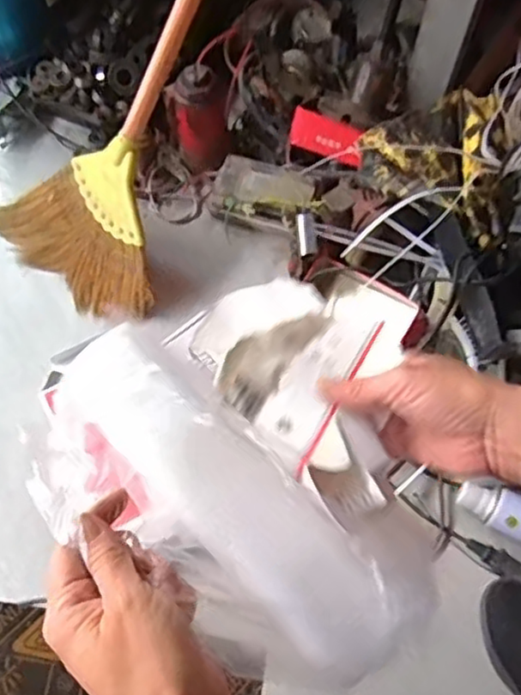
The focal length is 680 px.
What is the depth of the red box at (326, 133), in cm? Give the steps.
Edges: (290, 125), (360, 150)
Actual size ~ 10.4 cm
Size in pixels = sqrt((360 - 290)**2 + (150 - 125)**2) = 74 px
Depth = focal length * actual size / size in pixels = 680 * 10.4 / 74 = 95.6 cm
